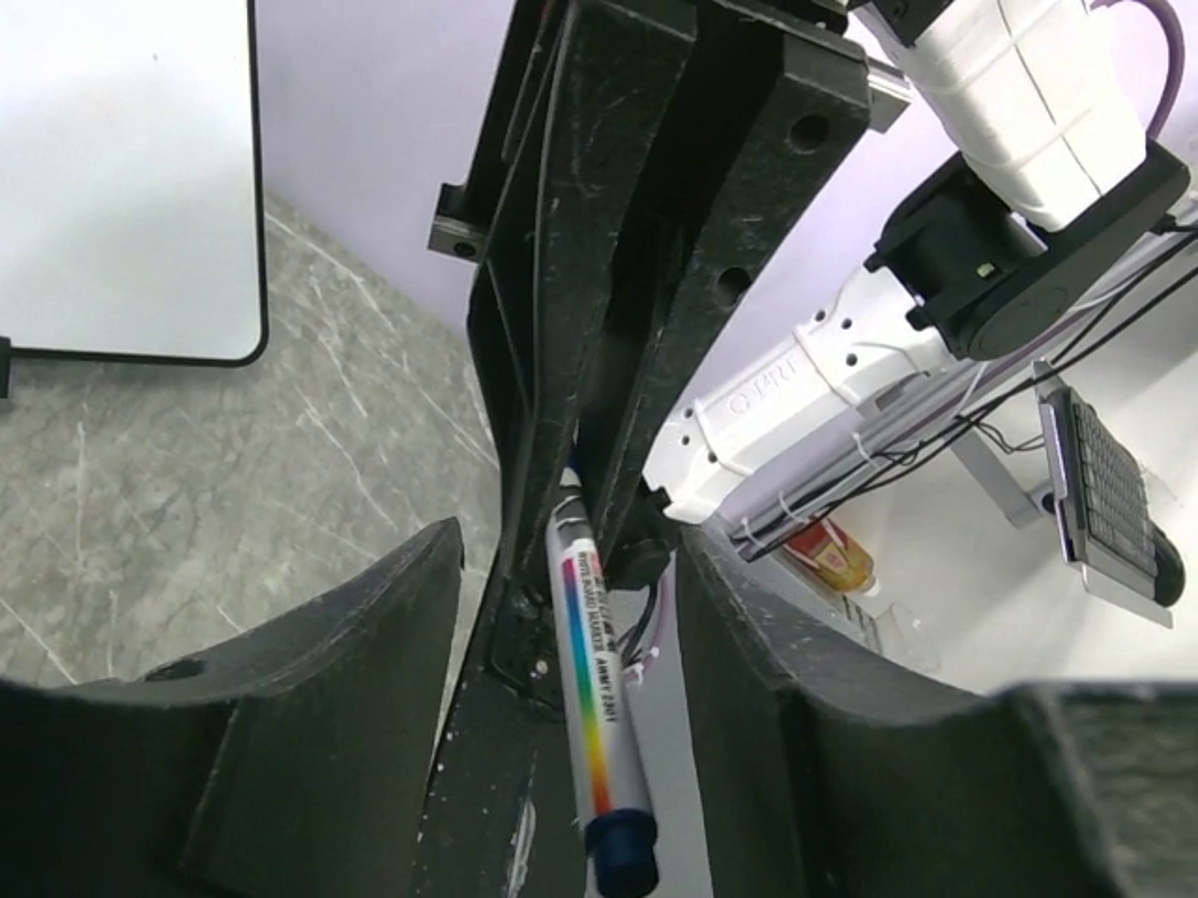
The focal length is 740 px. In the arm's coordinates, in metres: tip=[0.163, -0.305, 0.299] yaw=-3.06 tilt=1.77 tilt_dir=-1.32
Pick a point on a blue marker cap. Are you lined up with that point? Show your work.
Blue marker cap: at (622, 837)
Where the gripper would land, going straight down: (554, 552)
Gap right in the image ~ 0.007 m
Gap up in the image ~ -0.061 m
Image right, in the arm's axes = (cos(yaw), sin(yaw)) = (cos(-3.06), sin(-3.06)) = (-0.997, -0.082)
Image up, in the arm's axes = (-sin(yaw), cos(yaw)) = (0.082, -0.997)
Move = gap right * image right + gap up * image up = 0.007 * (-0.997, -0.082) + (-0.061) * (0.082, -0.997) = (-0.012, 0.060) m
Target = tip + move = (0.163, -0.305) + (-0.012, 0.060) = (0.151, -0.245) m
Distance to move = sqrt((-0.012)**2 + 0.060**2) = 0.061 m
Lined up (within 0.02 m)? 0.061 >= 0.02, so no
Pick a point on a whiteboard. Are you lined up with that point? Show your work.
Whiteboard: at (131, 186)
Where the gripper would land, going straight down: (554, 552)
Gap right in the image ~ -0.194 m
Gap up in the image ~ 0.311 m
Image right, in the arm's axes = (cos(yaw), sin(yaw)) = (cos(-3.06), sin(-3.06)) = (-0.997, -0.082)
Image up, in the arm's axes = (-sin(yaw), cos(yaw)) = (0.082, -0.997)
Move = gap right * image right + gap up * image up = -0.194 * (-0.997, -0.082) + 0.311 * (0.082, -0.997) = (0.219, -0.294) m
Target = tip + move = (0.163, -0.305) + (0.219, -0.294) = (0.382, -0.599) m
Distance to move = sqrt(0.219**2 + (-0.294)**2) = 0.367 m
Lined up (within 0.02 m)? 0.367 >= 0.02, so no
